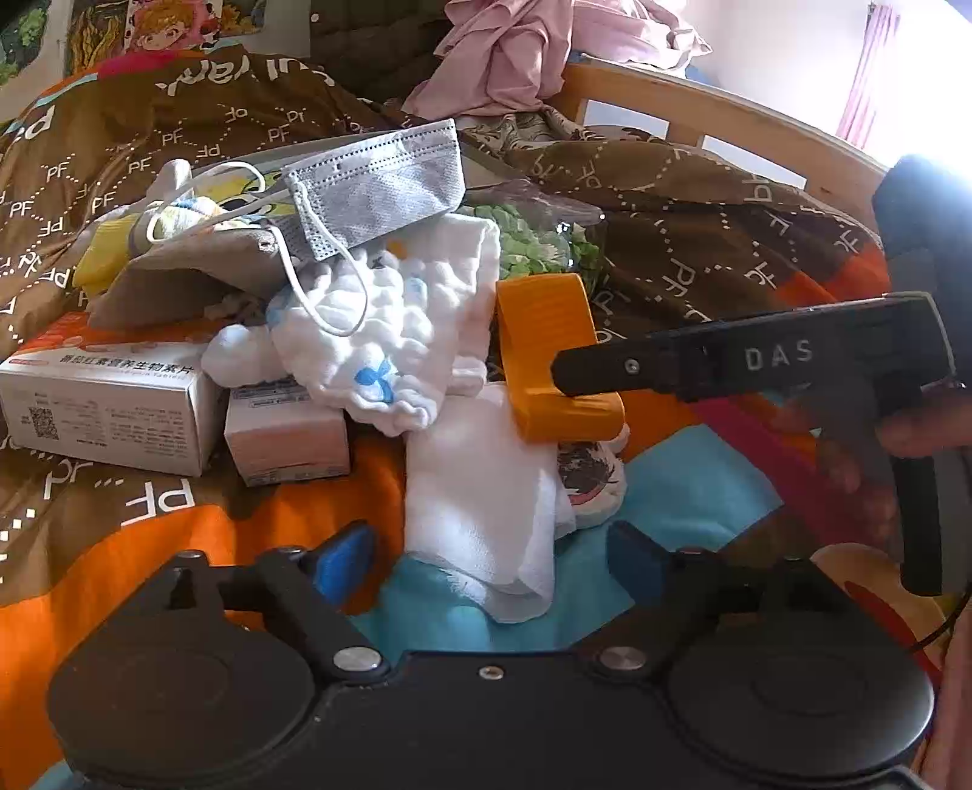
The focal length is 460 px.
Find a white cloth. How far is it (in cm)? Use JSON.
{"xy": [487, 500], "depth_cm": 16.5}
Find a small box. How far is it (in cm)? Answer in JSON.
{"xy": [281, 437], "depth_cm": 17.3}
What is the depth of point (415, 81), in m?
0.654
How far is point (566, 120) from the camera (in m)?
0.459
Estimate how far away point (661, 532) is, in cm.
16.7
